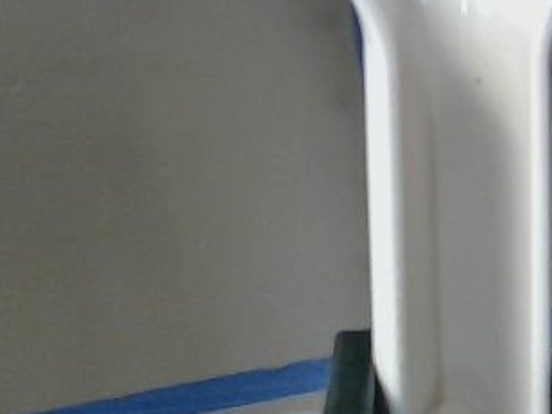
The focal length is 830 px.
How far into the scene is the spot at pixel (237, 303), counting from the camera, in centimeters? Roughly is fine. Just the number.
21
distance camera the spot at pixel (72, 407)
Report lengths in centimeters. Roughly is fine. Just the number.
22
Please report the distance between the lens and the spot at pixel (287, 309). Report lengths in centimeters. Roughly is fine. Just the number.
21
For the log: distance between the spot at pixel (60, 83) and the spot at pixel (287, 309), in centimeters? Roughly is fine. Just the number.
8
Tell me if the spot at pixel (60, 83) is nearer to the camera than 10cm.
Nope.
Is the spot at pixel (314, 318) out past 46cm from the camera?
Nope.
